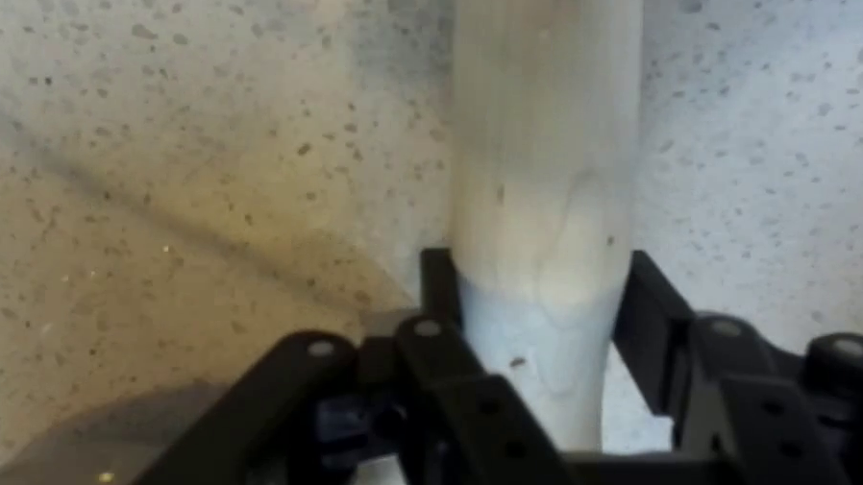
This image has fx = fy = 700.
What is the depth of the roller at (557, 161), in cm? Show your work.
Actual span ≈ 3.8 cm
Edges: (452, 160), (636, 163)
Span in pixels = √((636 − 452)² + (163 − 160)²) = 184 px
Distance from the camera = focal length × actual span / span in pixels = 700 × 3.8 / 184 = 14.5 cm
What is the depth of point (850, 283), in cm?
20.9
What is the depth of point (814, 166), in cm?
19.2
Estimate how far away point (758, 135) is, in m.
0.188
